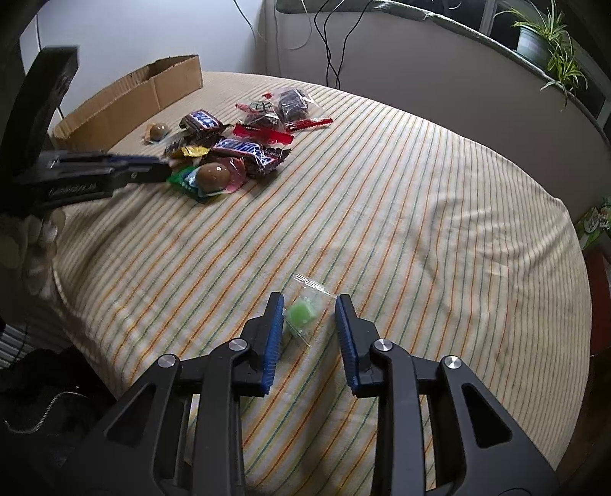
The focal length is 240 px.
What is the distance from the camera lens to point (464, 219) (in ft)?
0.554

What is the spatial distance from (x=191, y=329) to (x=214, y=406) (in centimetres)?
8.3

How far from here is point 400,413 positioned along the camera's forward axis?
0.046 m

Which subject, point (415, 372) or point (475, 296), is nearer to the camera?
point (415, 372)

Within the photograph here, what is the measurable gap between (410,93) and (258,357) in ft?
2.122

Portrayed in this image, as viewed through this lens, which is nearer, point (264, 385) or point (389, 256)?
point (264, 385)

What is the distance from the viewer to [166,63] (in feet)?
0.991

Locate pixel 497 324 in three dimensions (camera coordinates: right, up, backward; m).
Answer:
(0.135, -0.060, -0.118)

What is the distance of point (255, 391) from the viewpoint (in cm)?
6.0

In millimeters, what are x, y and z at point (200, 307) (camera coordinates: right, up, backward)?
(-63, -40, -124)

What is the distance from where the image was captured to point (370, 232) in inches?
6.23

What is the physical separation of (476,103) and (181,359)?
0.696 meters

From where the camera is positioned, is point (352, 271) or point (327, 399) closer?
point (327, 399)

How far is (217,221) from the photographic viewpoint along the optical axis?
6.23 inches

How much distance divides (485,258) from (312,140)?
0.192m

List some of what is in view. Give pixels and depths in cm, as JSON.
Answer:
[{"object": "green candy", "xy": [302, 314], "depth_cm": 11.8}, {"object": "bed", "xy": [420, 214], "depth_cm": 16.9}]

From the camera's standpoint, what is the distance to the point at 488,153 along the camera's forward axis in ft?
0.779

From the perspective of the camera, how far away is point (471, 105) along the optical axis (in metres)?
0.404
